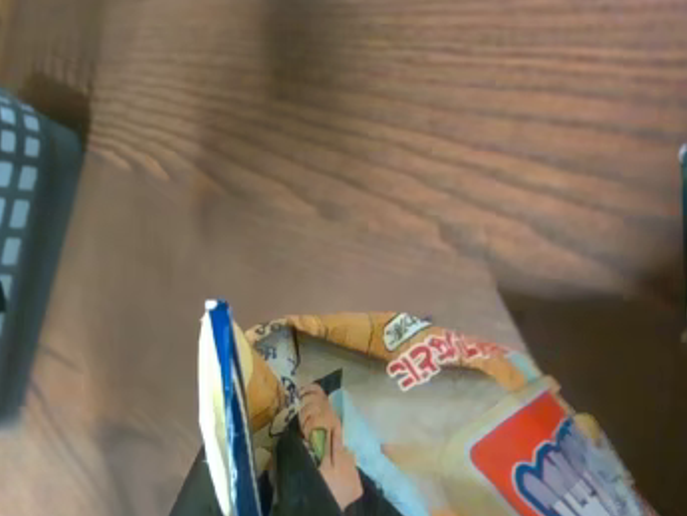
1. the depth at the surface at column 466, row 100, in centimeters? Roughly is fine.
About 31 cm.
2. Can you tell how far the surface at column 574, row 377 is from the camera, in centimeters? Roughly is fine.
About 26 cm.
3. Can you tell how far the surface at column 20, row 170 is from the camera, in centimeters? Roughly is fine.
About 53 cm.
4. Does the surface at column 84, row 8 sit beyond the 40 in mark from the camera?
No.
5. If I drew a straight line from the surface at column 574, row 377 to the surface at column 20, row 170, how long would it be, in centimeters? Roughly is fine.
About 47 cm.
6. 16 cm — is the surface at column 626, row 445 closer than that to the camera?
No.
